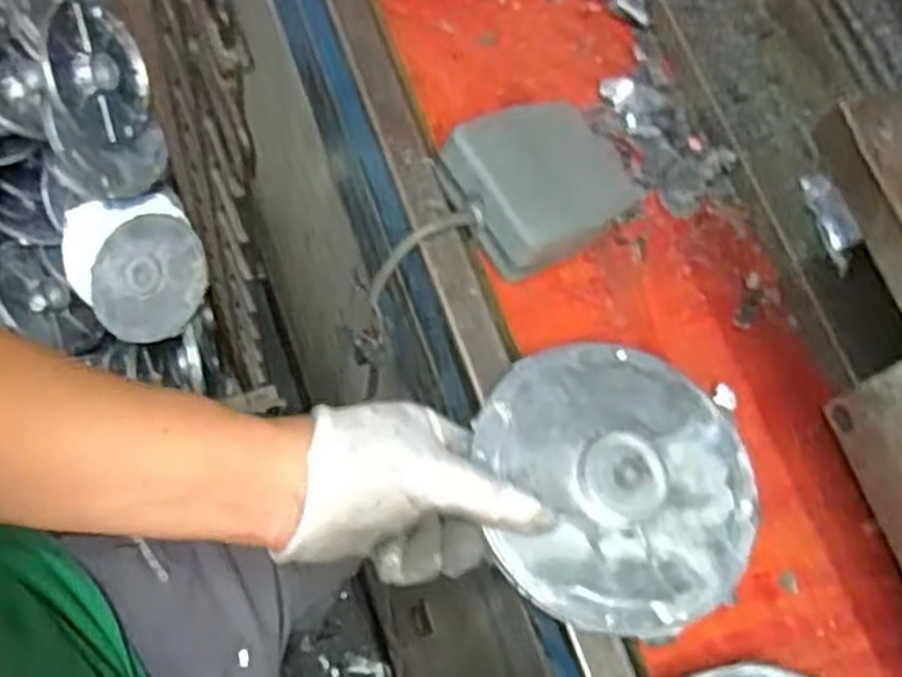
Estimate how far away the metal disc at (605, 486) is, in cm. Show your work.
Endpoints: (615, 344), (615, 636)
Actual size ≈ 13.8 cm
Size in pixels = 636 - 344 = 292 px
Focal length ≈ 900 px
Depth = focal length * actual size / size in pixels = 900 * 13.8 / 292 = 42.5 cm
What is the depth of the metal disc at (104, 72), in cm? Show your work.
Endpoints: (57, 3), (131, 142)
Actual size ≈ 15.9 cm
Size in pixels = sqrt((131 - 57)^2 + (142 - 3)^2) = 157 px
Depth = focal length * actual size / size in pixels = 900 * 15.9 / 157 = 91.1 cm
